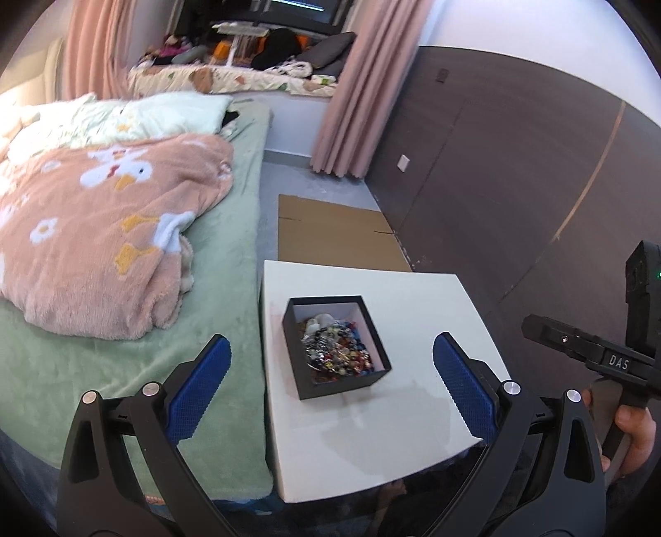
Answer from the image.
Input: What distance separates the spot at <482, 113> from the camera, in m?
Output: approximately 0.83 metres
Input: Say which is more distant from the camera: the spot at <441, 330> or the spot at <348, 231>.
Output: the spot at <348, 231>
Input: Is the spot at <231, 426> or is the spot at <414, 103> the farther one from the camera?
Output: the spot at <414, 103>
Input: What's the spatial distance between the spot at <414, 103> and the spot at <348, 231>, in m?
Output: approximately 0.97 metres
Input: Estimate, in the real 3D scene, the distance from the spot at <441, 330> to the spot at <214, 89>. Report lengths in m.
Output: approximately 1.81 metres
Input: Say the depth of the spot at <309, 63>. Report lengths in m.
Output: approximately 1.45 metres
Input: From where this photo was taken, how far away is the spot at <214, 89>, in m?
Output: approximately 1.26 metres
